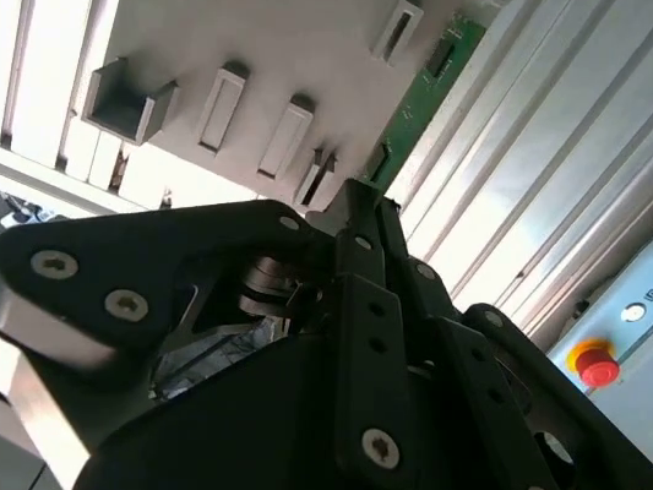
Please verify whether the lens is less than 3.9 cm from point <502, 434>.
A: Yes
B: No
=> B
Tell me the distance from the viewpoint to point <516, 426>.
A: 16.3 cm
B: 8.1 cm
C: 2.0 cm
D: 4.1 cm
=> B
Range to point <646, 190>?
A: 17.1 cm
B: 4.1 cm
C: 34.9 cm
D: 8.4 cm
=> C
